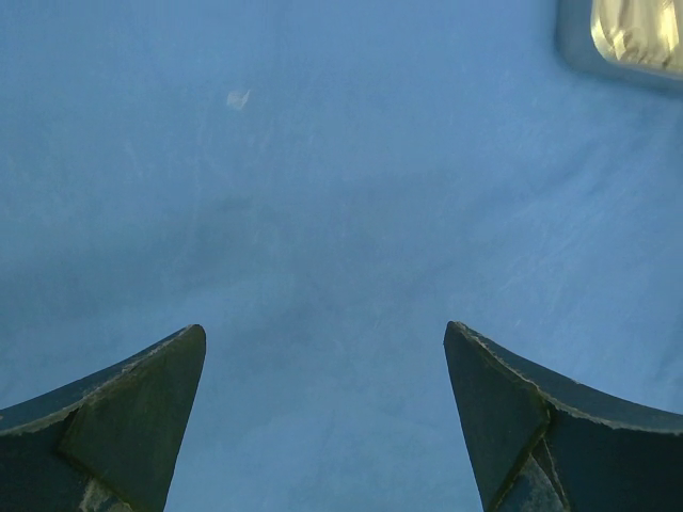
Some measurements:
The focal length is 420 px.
How far off is pixel (118, 105) from whoever took this picture? Answer in centimetres. Number only. -> 23.9
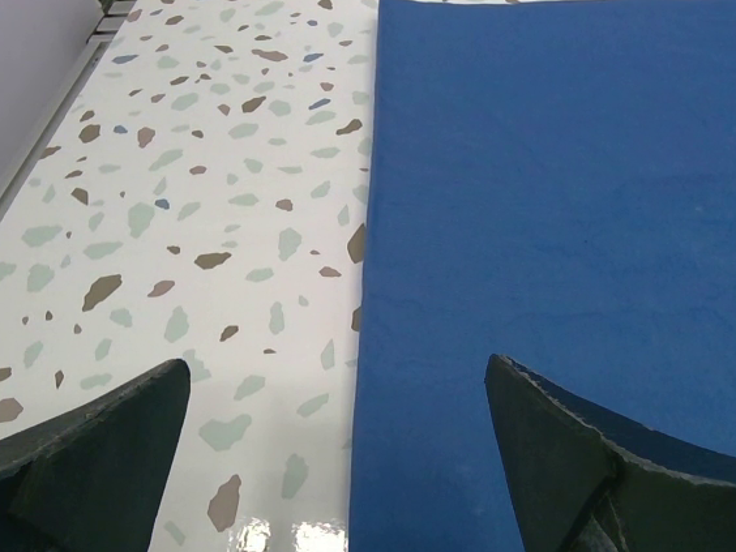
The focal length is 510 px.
How far off is pixel (606, 20) from whoever took this picture? Answer in centimetres. Number only. -> 37.0
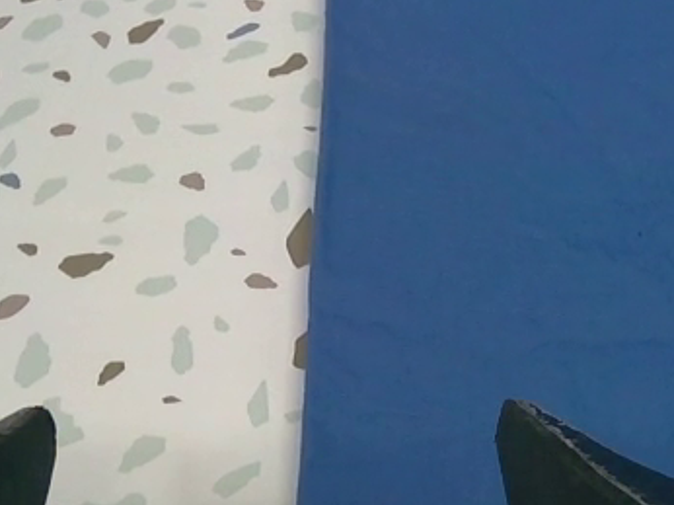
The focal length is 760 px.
How far off is pixel (550, 34) from whoever took this picture? Answer in centimetres. Number only. -> 32.8
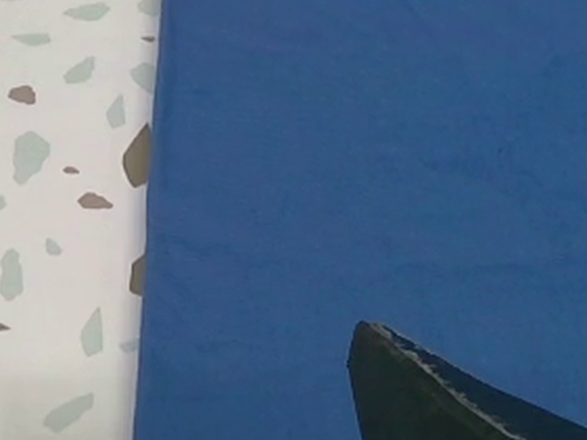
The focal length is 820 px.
How far off is pixel (303, 51) from whoever took this picture? Answer in centimetres. Number only. -> 29.5
